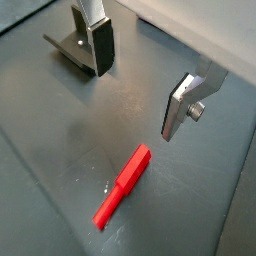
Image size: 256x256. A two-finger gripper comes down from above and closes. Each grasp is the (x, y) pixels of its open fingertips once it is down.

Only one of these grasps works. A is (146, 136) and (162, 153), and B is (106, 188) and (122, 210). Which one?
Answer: B

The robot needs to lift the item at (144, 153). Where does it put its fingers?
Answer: [[112, 173], [135, 200]]

